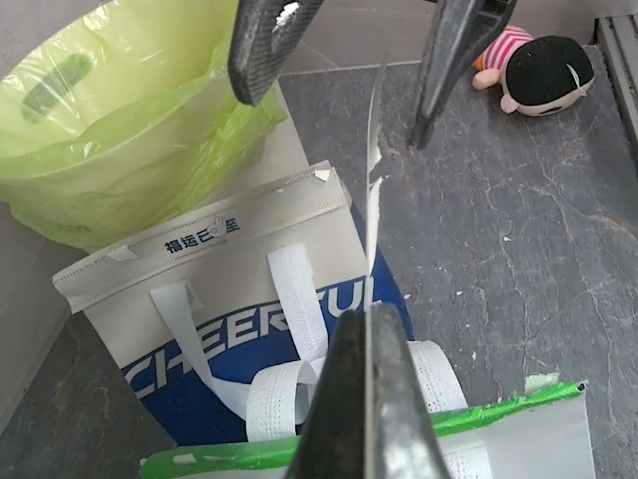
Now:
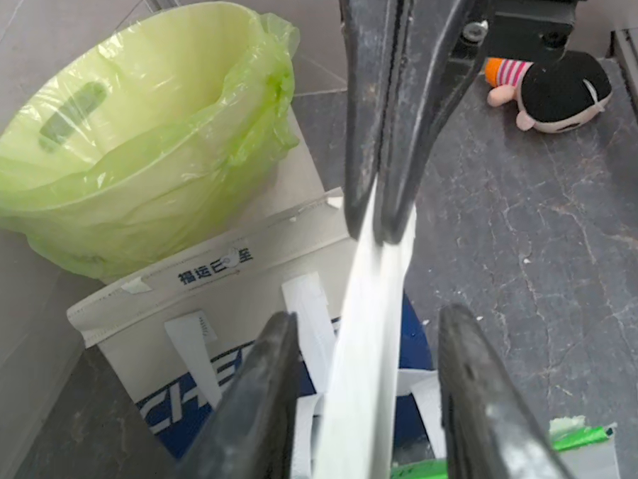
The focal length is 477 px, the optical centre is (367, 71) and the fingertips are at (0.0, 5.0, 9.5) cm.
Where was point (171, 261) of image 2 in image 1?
[158, 230]
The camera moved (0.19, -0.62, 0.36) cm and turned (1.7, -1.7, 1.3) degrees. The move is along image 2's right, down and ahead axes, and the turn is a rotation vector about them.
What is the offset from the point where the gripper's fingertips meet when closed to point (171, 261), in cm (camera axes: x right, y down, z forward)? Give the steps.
Same point in image 1: (158, 230)
Lens distortion: small, but non-square pixels can throw off triangulation
Estimated depth ~ 31.6 cm
Right of the camera ~ -13.0 cm
Down from the camera ~ 11.8 cm
Offset = (right, down, depth) - fingertips = (-13.0, 11.8, 31.6) - (0.0, 5.0, 9.5) = (-13.0, 6.8, 22.1) cm
Would the fingertips close on that exact spot? no
